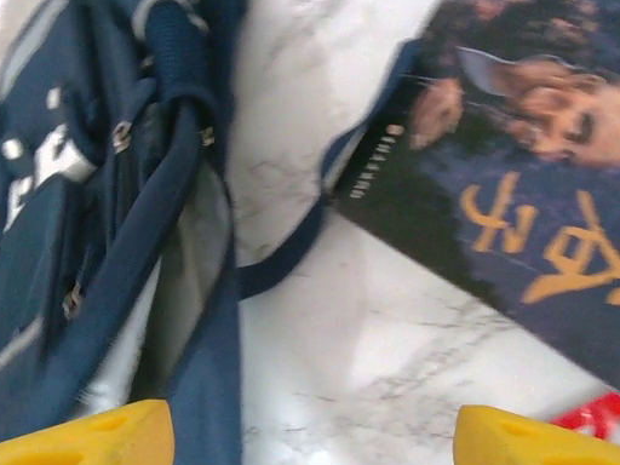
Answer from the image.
Input: Using depth, how far is the bag seen at (69, 227) from the dark book seen at (554, 191)? Report lengths in cm.
Output: ~24.9 cm
Input: Using depth, how far is point (239, 113) from point (399, 154)? Report lengths in cm.
Output: ~13.9 cm
Input: Using depth, how far is point (202, 258) from point (299, 67)? Report lengths in cm.
Output: ~14.1 cm
Input: Using depth, how far is point (590, 440) from point (520, 380)? Report lengths in cm.
Output: ~14.3 cm
Input: From the camera's point of view, is the bag seen at (69, 227) more than 40 cm away?
Output: no
